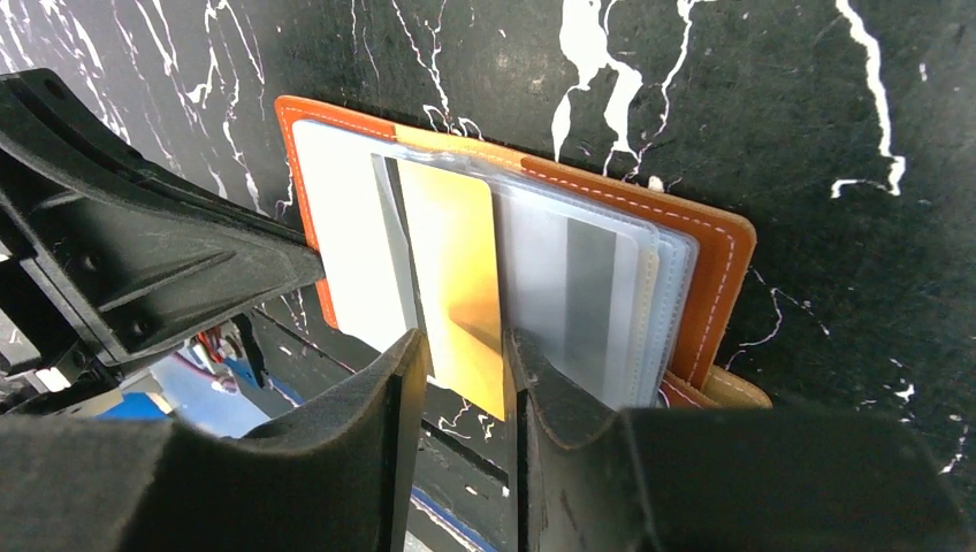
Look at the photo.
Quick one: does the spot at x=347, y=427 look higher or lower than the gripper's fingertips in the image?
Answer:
lower
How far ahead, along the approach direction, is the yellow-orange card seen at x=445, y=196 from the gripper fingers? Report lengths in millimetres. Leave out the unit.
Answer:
24
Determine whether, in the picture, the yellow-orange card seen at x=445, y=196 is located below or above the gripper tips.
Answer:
above
